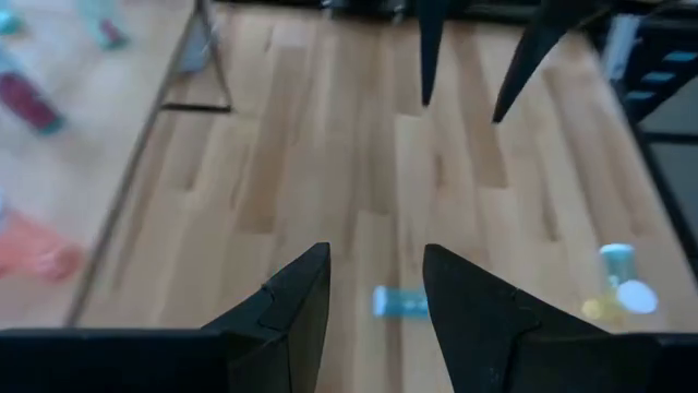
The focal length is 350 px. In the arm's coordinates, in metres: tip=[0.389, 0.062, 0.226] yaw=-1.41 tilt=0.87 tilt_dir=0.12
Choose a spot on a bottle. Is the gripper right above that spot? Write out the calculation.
Bottle: pixel (37, 254)
Where the gripper would land: (351, 353)
Gap right in the picture ≈ -0.179 m
Gap up in the picture ≈ 0.031 m
Picture right, in the arm's axes = (cos(yaw), sin(yaw)) = (cos(-1.41), sin(-1.41)) = (0.160, -0.987)
Picture up, in the arm's axes = (-sin(yaw), cos(yaw)) = (0.987, 0.160)
Move = gap right · picture right + gap up · picture up = -0.179 · (0.160, -0.987) + 0.031 · (0.987, 0.160) = (0.002, 0.182) m
New position = tip + move = (0.389, 0.062) + (0.002, 0.182) = (0.391, 0.244) m
Length of the move = √(0.002² + 0.182²) = 0.182 m
Lined up (within 0.02 m)? 0.182 ≥ 0.02, so no
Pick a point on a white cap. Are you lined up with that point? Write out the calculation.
White cap: pixel (636, 296)
Where the gripper would land: (351, 353)
Gap right in the picture ≈ 0.238 m
Gap up in the picture ≈ 0.038 m
Picture right, in the arm's axes = (cos(yaw), sin(yaw)) = (cos(-1.41), sin(-1.41)) = (0.160, -0.987)
Picture up, in the arm's axes = (-sin(yaw), cos(yaw)) = (0.987, 0.160)
Move = gap right · picture right + gap up · picture up = 0.238 · (0.160, -0.987) + 0.038 · (0.987, 0.160) = (0.076, -0.229) m
New position = tip + move = (0.389, 0.062) + (0.076, -0.229) = (0.465, -0.167) m
Length of the move = √(0.076² + (-0.229)²) = 0.241 m
Lined up (within 0.02 m)? 0.241 ≥ 0.02, so no
